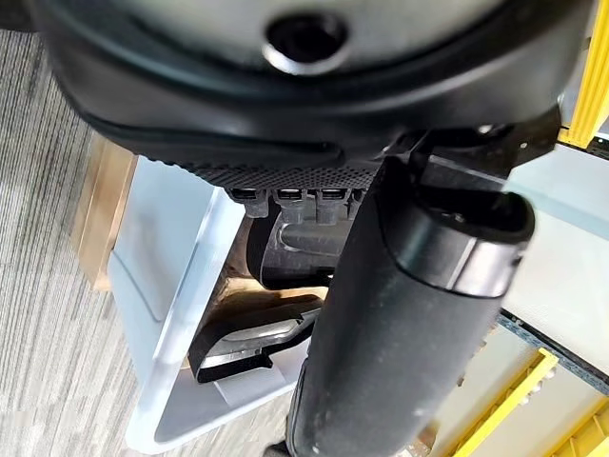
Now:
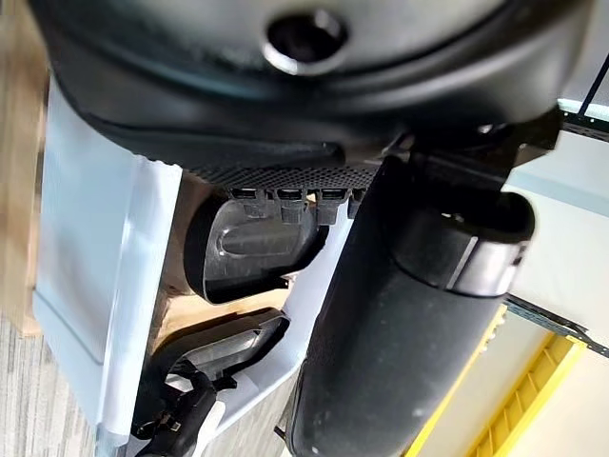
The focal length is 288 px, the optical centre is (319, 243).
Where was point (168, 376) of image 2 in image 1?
[210, 350]
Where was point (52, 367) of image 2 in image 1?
[108, 323]
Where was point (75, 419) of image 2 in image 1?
[116, 375]
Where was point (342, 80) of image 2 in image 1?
on the gripper
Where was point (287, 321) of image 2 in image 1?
hidden
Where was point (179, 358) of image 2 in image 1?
[222, 335]
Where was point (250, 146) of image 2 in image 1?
on the gripper
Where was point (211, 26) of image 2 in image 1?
on the gripper
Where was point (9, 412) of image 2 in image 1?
[63, 357]
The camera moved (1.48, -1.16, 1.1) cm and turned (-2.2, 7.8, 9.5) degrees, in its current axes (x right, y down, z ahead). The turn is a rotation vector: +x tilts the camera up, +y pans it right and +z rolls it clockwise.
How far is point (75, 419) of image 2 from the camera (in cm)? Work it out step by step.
Same point in image 1: (116, 375)
Lens distortion: small
Corrected for the turn = (116, 375) rotated by (2.2, -7.8, -9.5) degrees = (83, 413)
Shift in x = 83 - 75 = 8 px, too small to triangulate
Estimated depth: about 71.2 cm
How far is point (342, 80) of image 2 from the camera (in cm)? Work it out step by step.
Same point in image 1: it moves with the camera, so can't triangulate
Estimated depth: about 4.5 cm
